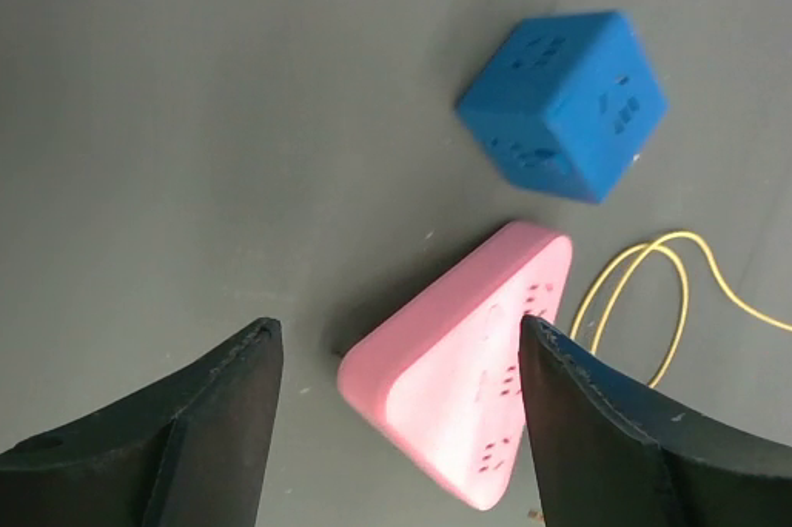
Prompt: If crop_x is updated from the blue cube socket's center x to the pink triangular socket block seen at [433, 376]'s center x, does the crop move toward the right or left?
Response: left

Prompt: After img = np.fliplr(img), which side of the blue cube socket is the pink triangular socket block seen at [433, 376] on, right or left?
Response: right

